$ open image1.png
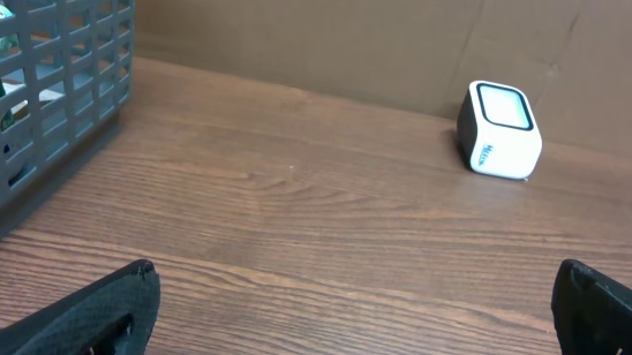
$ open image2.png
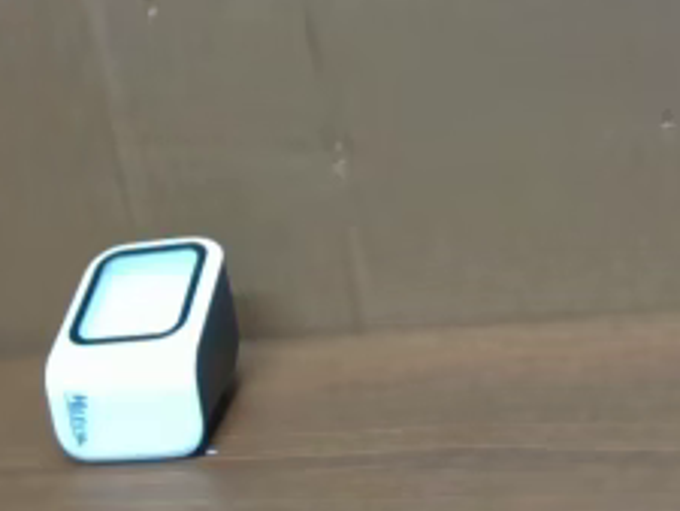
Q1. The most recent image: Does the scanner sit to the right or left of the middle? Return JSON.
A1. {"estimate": "left"}

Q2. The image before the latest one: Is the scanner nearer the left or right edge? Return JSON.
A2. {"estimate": "right"}

